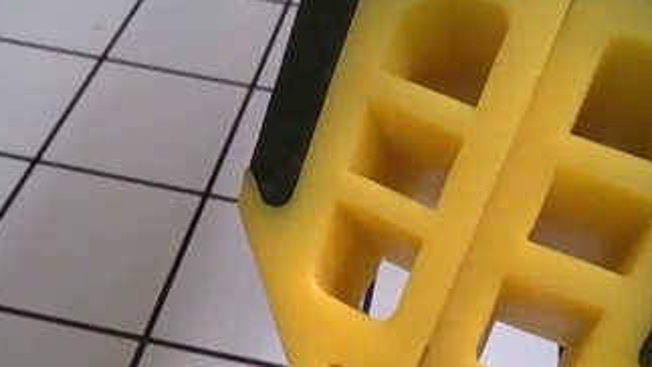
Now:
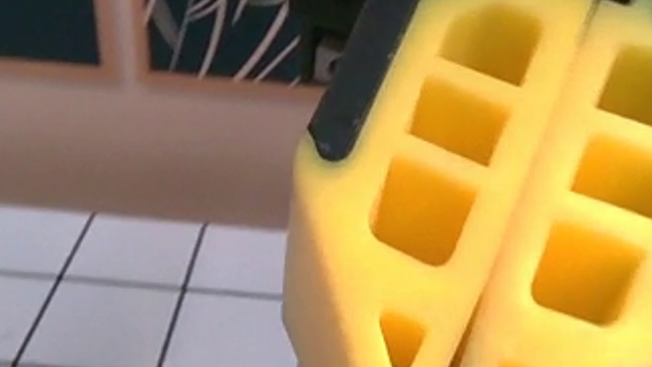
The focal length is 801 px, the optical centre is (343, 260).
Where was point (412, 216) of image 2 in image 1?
moved
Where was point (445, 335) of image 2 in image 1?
moved
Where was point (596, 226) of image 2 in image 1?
moved
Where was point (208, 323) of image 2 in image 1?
hidden
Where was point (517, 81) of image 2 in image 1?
moved
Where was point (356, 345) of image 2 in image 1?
moved
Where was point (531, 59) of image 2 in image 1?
moved
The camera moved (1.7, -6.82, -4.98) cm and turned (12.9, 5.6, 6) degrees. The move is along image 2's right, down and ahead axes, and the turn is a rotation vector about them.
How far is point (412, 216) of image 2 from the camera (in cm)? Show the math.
Same point in image 1: it moved, so can't triangulate
Depth ≈ 9.4 cm
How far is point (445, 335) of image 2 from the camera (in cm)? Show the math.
Same point in image 1: it moved, so can't triangulate
Depth ≈ 8.3 cm
